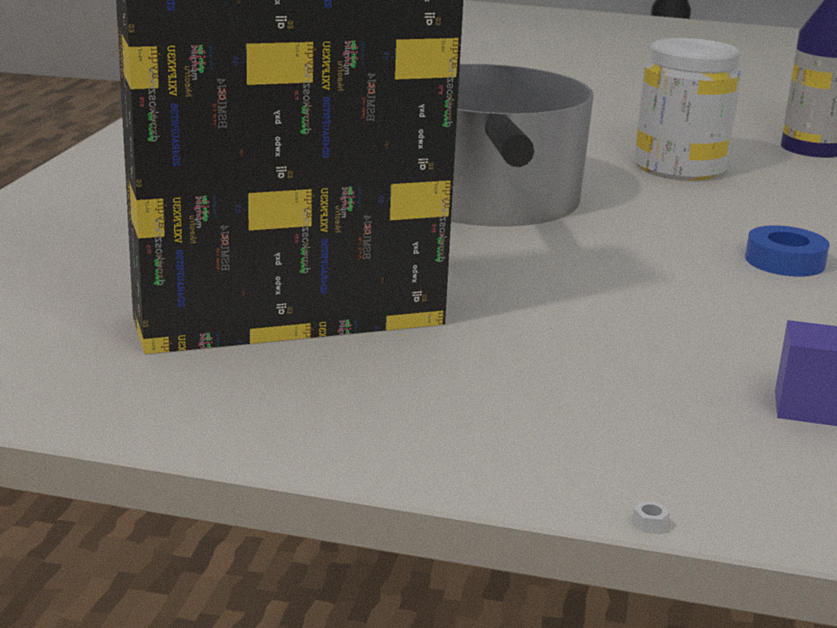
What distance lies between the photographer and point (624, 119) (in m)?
1.368

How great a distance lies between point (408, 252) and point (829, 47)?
1.966 feet

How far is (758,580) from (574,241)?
44.0cm

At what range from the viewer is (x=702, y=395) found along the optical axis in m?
0.789

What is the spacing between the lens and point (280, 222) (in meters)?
0.799

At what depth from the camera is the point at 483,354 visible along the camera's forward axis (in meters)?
0.828

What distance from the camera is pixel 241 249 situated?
2.620 ft

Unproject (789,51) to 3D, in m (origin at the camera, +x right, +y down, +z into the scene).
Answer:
(0.499, -0.354, 1.724)

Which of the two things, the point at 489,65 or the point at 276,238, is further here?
the point at 489,65

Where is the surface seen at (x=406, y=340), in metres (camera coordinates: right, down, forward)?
(-0.008, 0.017, 0.842)

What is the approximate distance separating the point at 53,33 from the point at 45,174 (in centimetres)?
364.7

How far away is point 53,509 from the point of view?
206.3 centimetres

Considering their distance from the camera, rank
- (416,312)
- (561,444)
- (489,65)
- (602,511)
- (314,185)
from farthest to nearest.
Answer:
(489,65) > (416,312) > (314,185) > (561,444) > (602,511)

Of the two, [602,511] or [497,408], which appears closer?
[602,511]

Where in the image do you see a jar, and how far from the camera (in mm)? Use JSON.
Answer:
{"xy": [687, 109], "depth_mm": 1151}

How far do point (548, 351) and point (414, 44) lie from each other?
0.215m

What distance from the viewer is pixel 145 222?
2.532ft

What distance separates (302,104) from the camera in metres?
0.773
